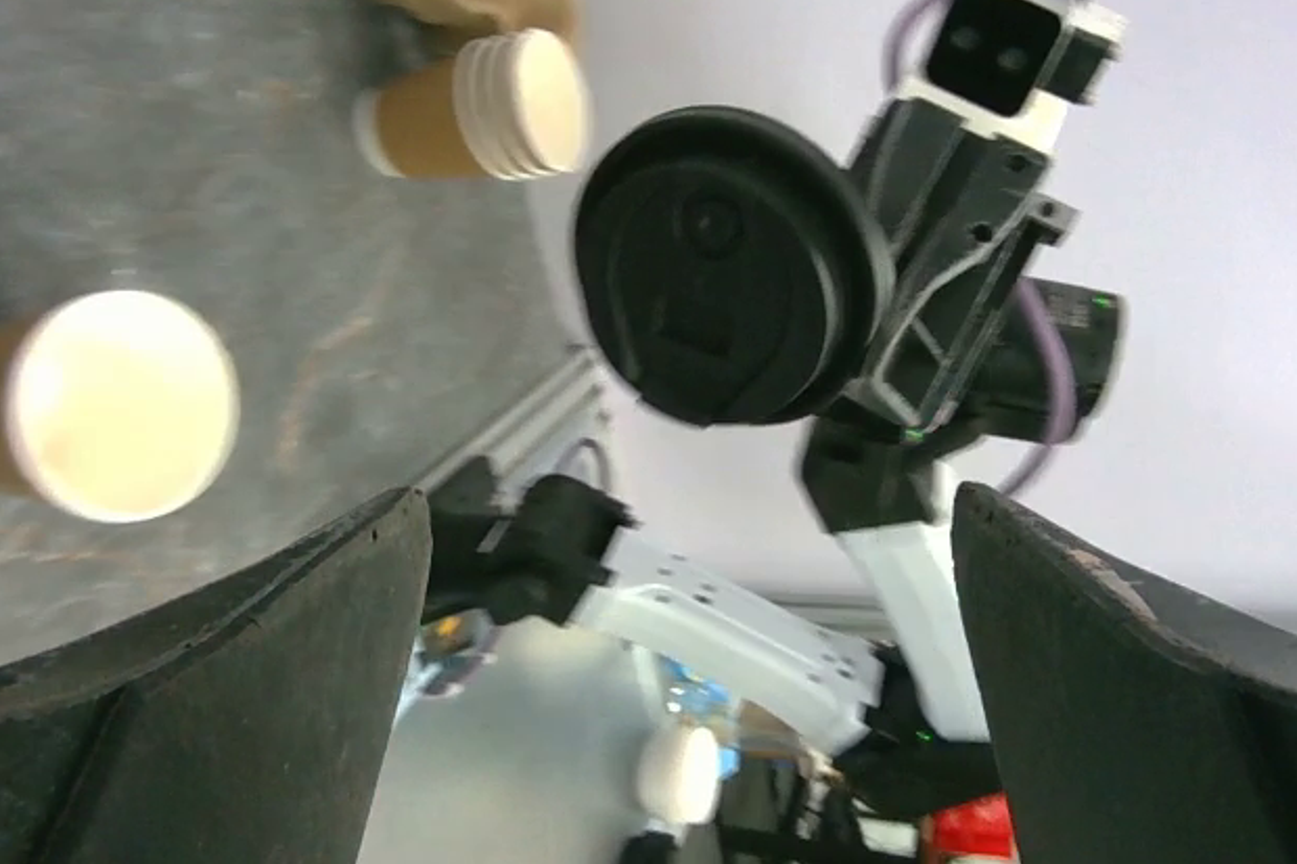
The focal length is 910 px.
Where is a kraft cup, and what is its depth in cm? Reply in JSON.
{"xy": [70, 413], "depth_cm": 32.0}
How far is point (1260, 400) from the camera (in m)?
0.704
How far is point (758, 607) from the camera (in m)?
0.573
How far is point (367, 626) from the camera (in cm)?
11.9
